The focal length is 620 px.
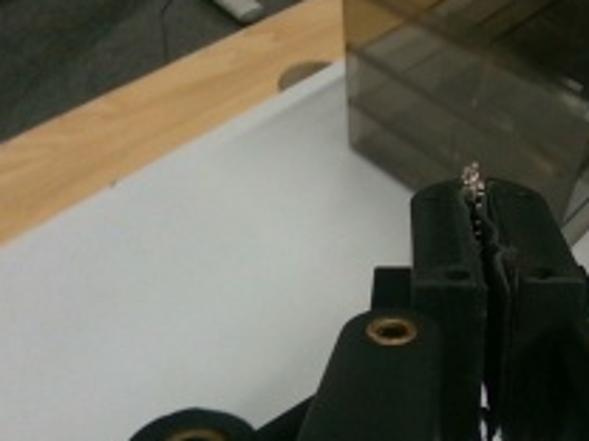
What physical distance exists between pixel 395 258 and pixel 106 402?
0.462ft

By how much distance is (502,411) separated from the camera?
0.261 feet

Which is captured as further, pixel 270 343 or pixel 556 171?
pixel 270 343

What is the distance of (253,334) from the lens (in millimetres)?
285

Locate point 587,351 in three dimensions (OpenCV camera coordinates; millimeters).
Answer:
(34, 15, 66)

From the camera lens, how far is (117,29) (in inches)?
63.31

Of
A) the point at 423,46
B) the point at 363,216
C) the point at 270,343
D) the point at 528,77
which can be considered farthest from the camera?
the point at 363,216

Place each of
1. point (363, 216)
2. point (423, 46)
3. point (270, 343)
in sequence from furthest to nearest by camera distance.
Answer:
point (363, 216) → point (270, 343) → point (423, 46)

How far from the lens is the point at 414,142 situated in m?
0.300

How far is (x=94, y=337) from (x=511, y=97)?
0.208 metres

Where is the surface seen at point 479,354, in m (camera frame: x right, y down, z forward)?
(0.024, 0.017, 0.077)

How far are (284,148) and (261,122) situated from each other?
0.026 m

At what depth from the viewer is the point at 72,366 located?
28.6 centimetres

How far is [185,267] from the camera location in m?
0.313

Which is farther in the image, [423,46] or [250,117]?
[250,117]

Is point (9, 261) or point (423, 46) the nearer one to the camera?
point (423, 46)

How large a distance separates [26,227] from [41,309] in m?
0.075

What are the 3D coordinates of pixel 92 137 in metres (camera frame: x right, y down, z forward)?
(-0.121, -0.052, 0.408)

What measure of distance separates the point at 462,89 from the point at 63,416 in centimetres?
21.2

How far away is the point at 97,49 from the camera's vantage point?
156.1 cm

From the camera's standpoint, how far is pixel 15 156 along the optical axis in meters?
0.403

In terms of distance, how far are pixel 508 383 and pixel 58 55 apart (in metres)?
1.633

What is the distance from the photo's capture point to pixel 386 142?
1.048ft
